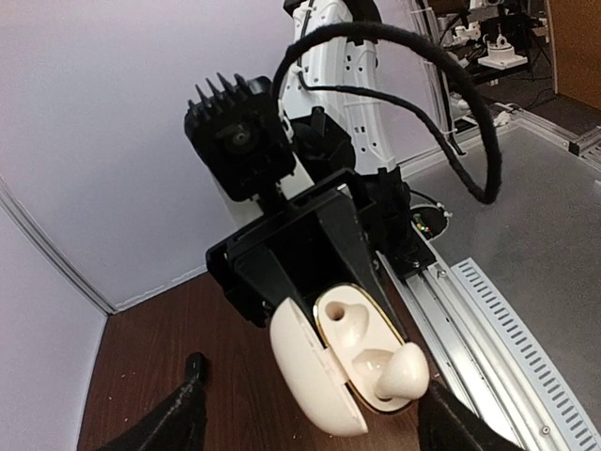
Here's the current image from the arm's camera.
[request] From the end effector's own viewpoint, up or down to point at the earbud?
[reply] up
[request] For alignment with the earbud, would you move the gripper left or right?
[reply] right
